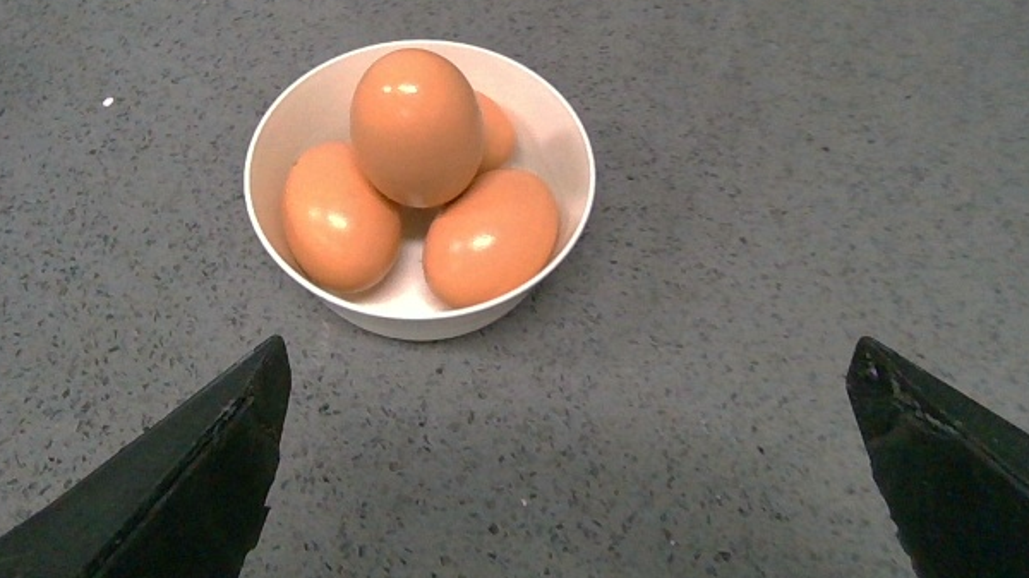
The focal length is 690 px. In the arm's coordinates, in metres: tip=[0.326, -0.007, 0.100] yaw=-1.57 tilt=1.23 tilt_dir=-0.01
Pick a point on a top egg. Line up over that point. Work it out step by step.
Top egg: at (415, 115)
Going straight down, the gripper lands at: (497, 570)
Gap right in the image ≈ -0.032 m
Gap up in the image ≈ 0.104 m
Image right, in the arm's axes = (cos(yaw), sin(yaw)) = (cos(-1.57), sin(-1.57)) = (0.001, -1.000)
Image up, in the arm's axes = (-sin(yaw), cos(yaw)) = (1.000, 0.001)
Move = gap right × image right + gap up × image up = -0.032 × (0.001, -1.000) + 0.104 × (1.000, 0.001) = (0.104, 0.032) m
New position = tip + move = (0.326, -0.007) + (0.104, 0.032) = (0.430, 0.025) m
Distance to move = √(0.104² + 0.032²) = 0.109 m
Lined up to begin with (within 0.02 m)? 0.109 ≥ 0.02, so no
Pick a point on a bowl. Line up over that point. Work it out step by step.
Bowl: at (297, 112)
Going straight down, the gripper lands at: (497, 570)
Gap right in the image ≈ -0.079 m
Gap up in the image ≈ 0.137 m
Image right, in the arm's axes = (cos(yaw), sin(yaw)) = (cos(-1.57), sin(-1.57)) = (0.001, -1.000)
Image up, in the arm's axes = (-sin(yaw), cos(yaw)) = (1.000, 0.001)
Move = gap right × image right + gap up × image up = -0.079 × (0.001, -1.000) + 0.137 × (1.000, 0.001) = (0.137, 0.079) m
New position = tip + move = (0.326, -0.007) + (0.137, 0.079) = (0.463, 0.072) m
Distance to move = √(0.137² + 0.079²) = 0.158 m
Lined up to begin with (within 0.02 m)? 0.158 ≥ 0.02, so no
